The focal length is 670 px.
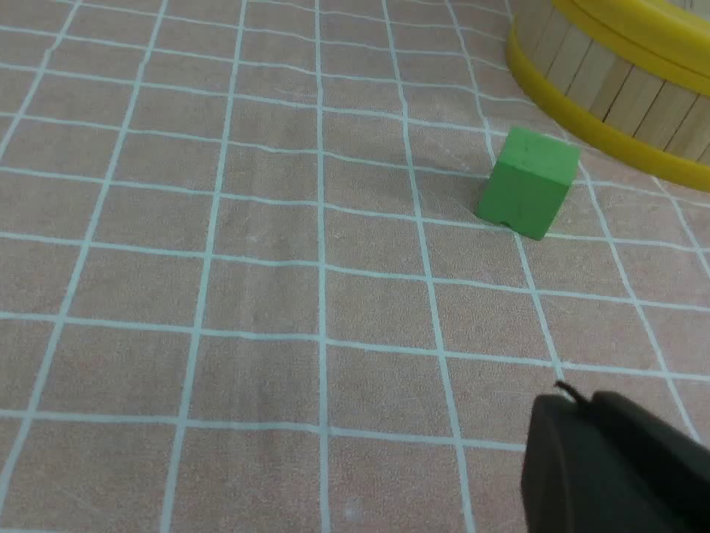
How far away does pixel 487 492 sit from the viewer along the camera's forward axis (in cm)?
23.2

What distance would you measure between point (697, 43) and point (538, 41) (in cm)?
9.1

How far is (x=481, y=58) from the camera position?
445mm

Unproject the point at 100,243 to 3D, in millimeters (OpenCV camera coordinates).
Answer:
(-105, -9, 272)

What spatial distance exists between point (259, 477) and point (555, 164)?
7.67 inches

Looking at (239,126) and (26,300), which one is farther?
(239,126)

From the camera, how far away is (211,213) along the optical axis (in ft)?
0.98

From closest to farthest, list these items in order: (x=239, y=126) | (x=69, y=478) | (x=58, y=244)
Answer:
1. (x=69, y=478)
2. (x=58, y=244)
3. (x=239, y=126)

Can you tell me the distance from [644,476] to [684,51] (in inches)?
12.43

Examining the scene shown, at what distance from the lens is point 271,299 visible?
0.887 ft

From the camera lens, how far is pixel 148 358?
0.784ft

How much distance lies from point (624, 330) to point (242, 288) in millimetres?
168

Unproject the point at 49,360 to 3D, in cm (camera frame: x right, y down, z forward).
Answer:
(-10.7, 3.3, 23.0)

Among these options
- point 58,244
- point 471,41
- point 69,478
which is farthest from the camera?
point 471,41

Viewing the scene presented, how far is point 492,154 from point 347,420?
19.2cm

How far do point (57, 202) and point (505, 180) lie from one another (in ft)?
0.66

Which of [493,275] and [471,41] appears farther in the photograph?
[471,41]

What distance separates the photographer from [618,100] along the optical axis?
1.245 feet

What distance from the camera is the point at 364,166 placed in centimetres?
34.0

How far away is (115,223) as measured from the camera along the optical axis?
282 mm

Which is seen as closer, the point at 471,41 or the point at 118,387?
the point at 118,387

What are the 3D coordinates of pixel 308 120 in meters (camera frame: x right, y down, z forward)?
(-0.025, -0.079, 0.360)

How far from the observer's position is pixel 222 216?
11.72 inches
